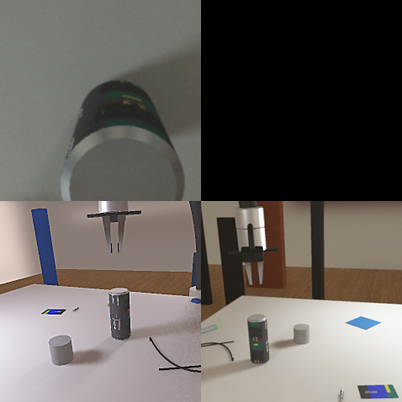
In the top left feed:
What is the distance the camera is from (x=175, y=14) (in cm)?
29.7

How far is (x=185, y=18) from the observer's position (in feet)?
0.975

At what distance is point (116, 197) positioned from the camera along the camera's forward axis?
0.181 m

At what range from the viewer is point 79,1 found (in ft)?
0.974

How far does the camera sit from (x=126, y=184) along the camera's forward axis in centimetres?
17.9

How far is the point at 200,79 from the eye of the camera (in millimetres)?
305
